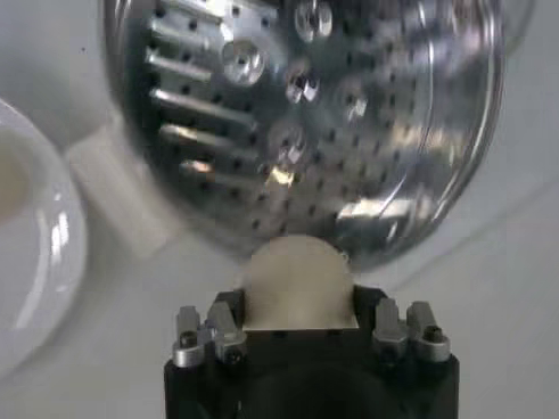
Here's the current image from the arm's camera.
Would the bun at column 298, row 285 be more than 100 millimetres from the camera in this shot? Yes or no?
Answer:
Yes.
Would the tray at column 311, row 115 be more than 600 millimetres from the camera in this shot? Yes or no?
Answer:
No.
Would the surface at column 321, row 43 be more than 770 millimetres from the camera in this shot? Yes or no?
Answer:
No.
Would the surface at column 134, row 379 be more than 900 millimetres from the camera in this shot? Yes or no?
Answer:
No.
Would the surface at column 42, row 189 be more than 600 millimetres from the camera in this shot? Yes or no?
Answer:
No.
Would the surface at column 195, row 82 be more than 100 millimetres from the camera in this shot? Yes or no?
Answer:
Yes.
